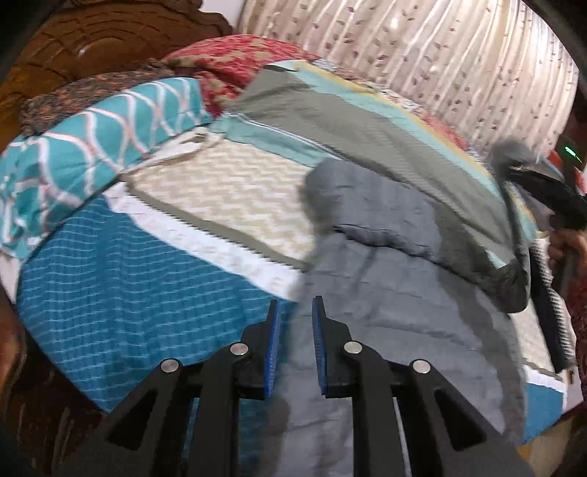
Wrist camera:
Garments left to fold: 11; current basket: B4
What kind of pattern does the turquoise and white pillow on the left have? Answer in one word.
Striped
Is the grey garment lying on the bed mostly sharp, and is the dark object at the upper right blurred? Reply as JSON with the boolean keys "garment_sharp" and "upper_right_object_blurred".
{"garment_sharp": true, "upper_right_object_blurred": true}
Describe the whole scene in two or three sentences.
A grey garment is laid out on a bed covered with colourful, patterned bedding, with pillows and a carved wooden headboard at the upper left. Pale curtains hang in the background, and dark gripper fingers reach in from the bottom edge. At the right edge, part of a person and a blurred dark object can be seen.
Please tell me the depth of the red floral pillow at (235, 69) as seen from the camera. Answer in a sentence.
The photo places the red floral pillow at (235, 69) at a depth of 47.6 centimetres.
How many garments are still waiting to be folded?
There are 11 garments left to fold.
